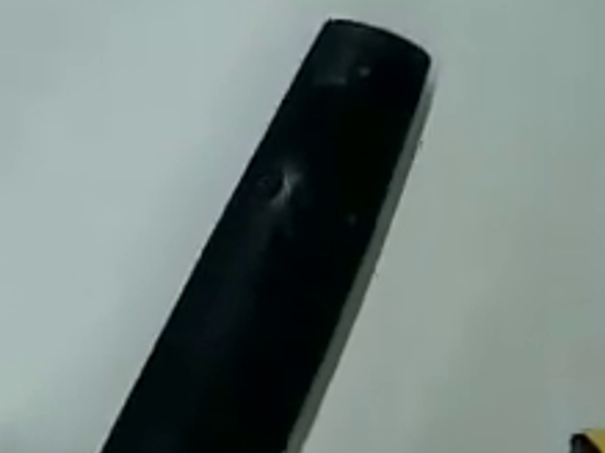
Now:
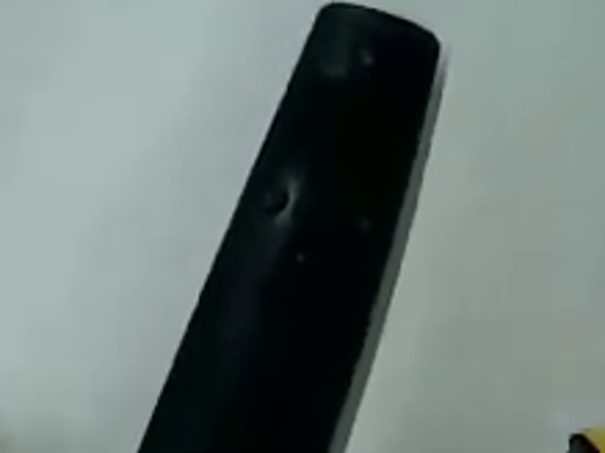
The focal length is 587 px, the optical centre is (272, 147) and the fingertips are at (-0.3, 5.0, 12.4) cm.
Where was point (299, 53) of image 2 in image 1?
[301, 62]
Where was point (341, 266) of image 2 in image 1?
[325, 249]
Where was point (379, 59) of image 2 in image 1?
[375, 71]
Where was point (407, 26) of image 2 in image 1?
[402, 42]
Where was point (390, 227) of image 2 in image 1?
[374, 220]
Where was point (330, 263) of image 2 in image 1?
[315, 244]
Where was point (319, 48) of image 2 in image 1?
[320, 58]
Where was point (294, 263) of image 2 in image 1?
[284, 239]
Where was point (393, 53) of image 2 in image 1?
[388, 67]
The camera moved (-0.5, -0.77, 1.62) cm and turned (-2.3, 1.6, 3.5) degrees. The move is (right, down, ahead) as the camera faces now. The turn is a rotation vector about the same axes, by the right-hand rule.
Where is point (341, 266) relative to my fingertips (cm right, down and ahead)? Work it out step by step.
Same point in image 1: (325, 249)
Lens distortion: small
Without the rotation = (325, 249) rotated by (2.3, -1.6, -3.5) degrees = (314, 222)
Parallax in y = 222 - 266 = -44 px
Pixels from centre = 222 - 147 = 75 px
Depth = (focal length × move down - pixels from centre × move ahead) / parallax = (587 × (-0.77) - 75 × 1.62) / (-44) = (-451.99 - 121.5) / (-44) = -573.49 / (-44) = 13.0 cm
Right of the camera = (x - centre x) × depth / focal length = (341 - 272) × 13.0 / 587 = 1.5 cm
Down from the camera = (y - centre y) × depth / focal length = (266 - 147) × 13.0 / 587 = 2.6 cm
From the fingertips = (right, down, depth) - fingertips = (1.5, 2.6, 13.0) - (-0.3, 5.0, 12.4) = (1.8, -2.4, 0.6) cm
If I closed now, would that point be between the fingertips? no
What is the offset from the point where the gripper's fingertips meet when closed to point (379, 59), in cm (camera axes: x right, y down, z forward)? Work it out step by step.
Same point in image 1: (375, 71)
Lens distortion: small
Without the rotation = (375, 71) rotated by (2.3, -1.6, -3.5) degrees = (353, 42)
Parallax in x = 353 - 379 = -26 px
Pixels from centre = 353 - 272 = 81 px
Depth = (focal length × move right - pixels from centre × move ahead) / parallax = (587 × (-0.5) - 81 × 1.62) / (-26) = (-293.5 - 131.22) / (-26) = -424.72 / (-26) = 16.3 cm
Right of the camera = (x - centre x) × depth / focal length = (379 - 272) × 16.3 / 587 = 3.0 cm
Down from the camera = (y - centre y) × depth / focal length = (59 - 147) × 16.3 / 587 = -2.4 cm
From the fingertips = (right, down, depth) - fingertips = (3.0, -2.4, 16.3) - (-0.3, 5.0, 12.4) = (3.3, -7.4, 3.9) cm
If I closed now, would that point be between the fingertips? no
